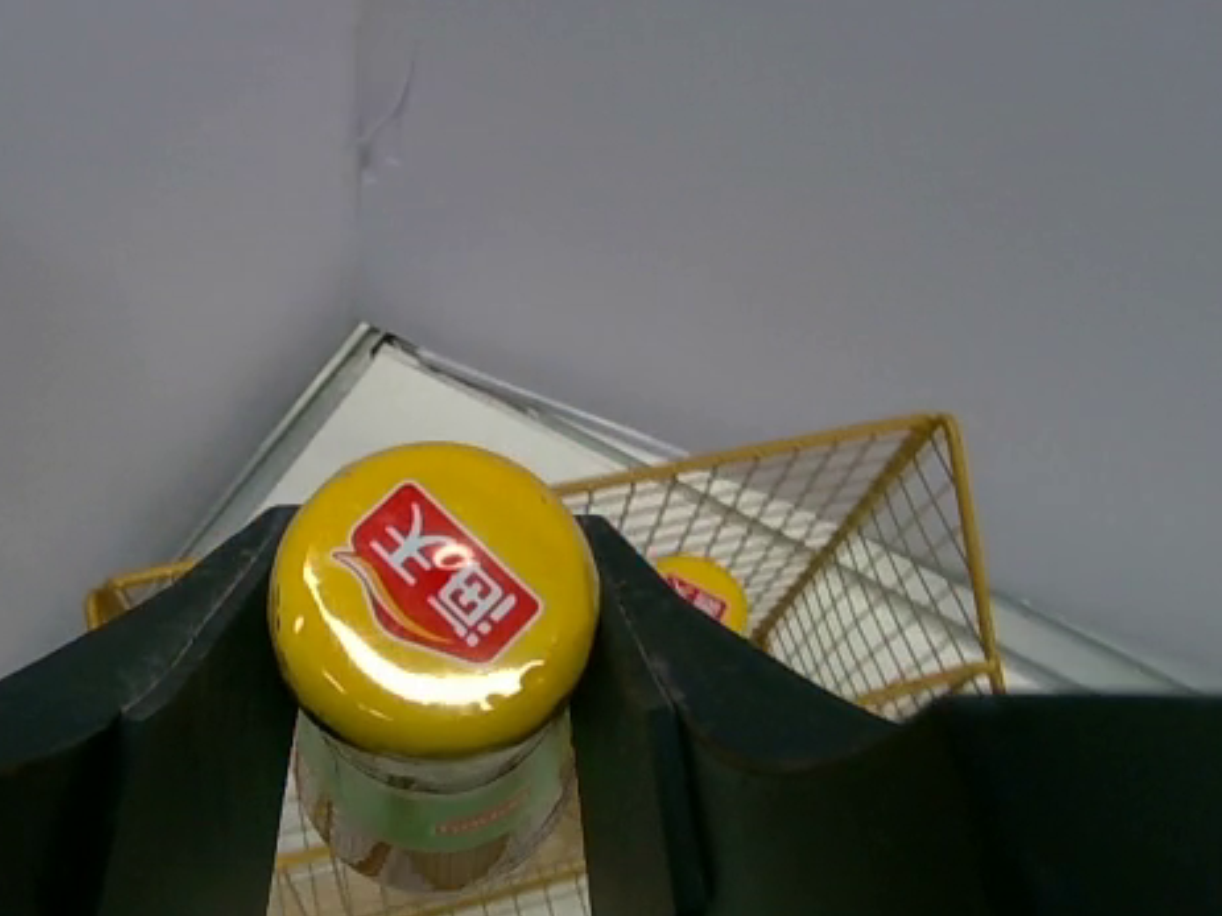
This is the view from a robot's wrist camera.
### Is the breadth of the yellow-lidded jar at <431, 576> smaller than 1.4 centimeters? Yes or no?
no

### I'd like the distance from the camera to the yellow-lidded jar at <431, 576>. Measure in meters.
0.102

